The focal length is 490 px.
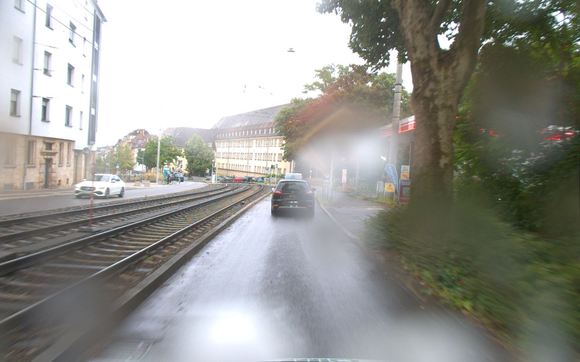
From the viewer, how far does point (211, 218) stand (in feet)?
56.5

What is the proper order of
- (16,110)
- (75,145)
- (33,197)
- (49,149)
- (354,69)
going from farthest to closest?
(75,145) > (49,149) > (16,110) > (33,197) > (354,69)

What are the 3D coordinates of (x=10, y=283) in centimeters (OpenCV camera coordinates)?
(-397, 141, 680)

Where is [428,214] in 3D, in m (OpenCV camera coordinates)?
(2.28, 0.59, 8.31)

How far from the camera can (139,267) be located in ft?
26.9

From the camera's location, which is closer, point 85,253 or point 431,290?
point 431,290

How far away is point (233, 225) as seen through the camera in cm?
1512

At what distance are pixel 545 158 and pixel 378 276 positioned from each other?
6.53 metres

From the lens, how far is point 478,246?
6.21m

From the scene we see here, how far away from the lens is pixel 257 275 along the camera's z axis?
7571mm

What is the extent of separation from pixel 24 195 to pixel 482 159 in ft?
76.6

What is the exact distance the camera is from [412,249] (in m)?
7.33

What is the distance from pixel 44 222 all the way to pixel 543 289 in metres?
13.3

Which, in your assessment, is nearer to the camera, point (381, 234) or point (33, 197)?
point (381, 234)

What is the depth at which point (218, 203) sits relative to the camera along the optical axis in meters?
27.0

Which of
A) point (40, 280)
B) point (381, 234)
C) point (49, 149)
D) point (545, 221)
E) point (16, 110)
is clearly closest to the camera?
point (40, 280)

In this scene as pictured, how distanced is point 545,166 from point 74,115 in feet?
123

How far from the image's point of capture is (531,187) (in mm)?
12092

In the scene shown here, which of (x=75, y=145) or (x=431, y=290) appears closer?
(x=431, y=290)

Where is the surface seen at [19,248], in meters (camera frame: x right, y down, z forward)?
(-5.23, 1.27, 9.26)

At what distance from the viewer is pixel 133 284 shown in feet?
22.8

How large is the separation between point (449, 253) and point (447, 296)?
567mm

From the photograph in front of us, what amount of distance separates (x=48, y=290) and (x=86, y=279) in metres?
0.58
